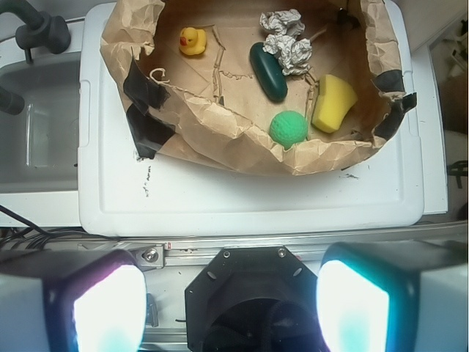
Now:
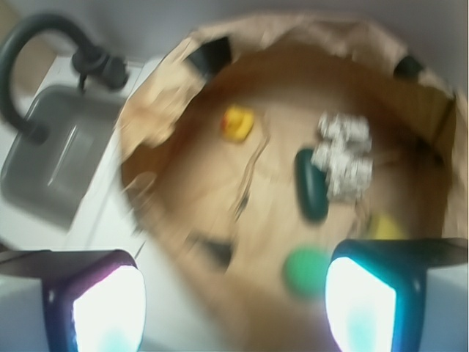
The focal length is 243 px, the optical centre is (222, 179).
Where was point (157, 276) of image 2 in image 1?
[172, 185]
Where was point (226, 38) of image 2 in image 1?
out of view
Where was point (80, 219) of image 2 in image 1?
[83, 168]
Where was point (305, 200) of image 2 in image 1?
[268, 83]
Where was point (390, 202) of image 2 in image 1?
[329, 67]
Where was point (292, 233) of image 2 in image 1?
[265, 113]
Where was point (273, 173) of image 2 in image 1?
[236, 72]
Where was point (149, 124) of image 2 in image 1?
[134, 39]
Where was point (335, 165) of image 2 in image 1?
[283, 46]
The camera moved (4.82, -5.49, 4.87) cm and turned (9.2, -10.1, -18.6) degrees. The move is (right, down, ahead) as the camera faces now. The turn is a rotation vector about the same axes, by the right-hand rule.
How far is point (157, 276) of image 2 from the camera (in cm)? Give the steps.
In image 1: (172, 185)
Lens distortion: small
With the camera's turn undone = (172, 185) rotated by (-9.2, 10.1, 18.6) degrees = (209, 214)
Disparity in y = 214 − 276 = -62 px
Pixels from centre = 214 − 179 = 35 px
Depth = (focal length × move down − pixels from centre × move ahead) ÷ disparity = (243 × (-5.49) − 35 × 4.87) ÷ (-62) = (-1334.07 − 170.45) ÷ (-62) = -1504.52 ÷ (-62) = 24.3 cm
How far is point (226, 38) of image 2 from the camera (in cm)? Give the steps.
In image 1: out of view, so can't triangulate
Depth by eye ≈ 17.8 cm
